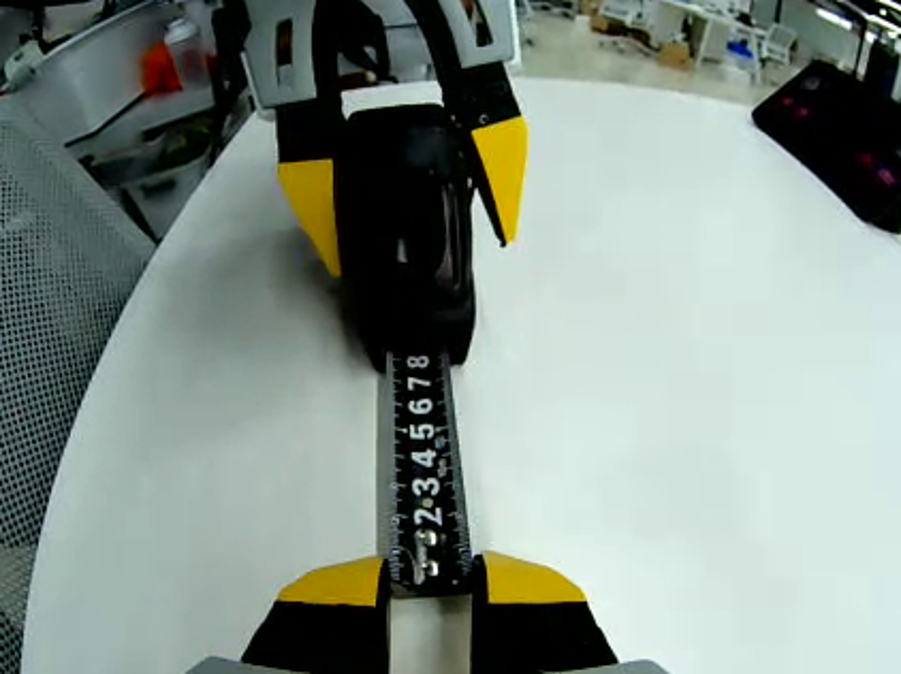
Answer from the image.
To grasp the tape measure @ [430, 553], the gripper must open about 2 centimetres.
The estimated depth of the tape measure @ [430, 553] from the camera is 12 centimetres.
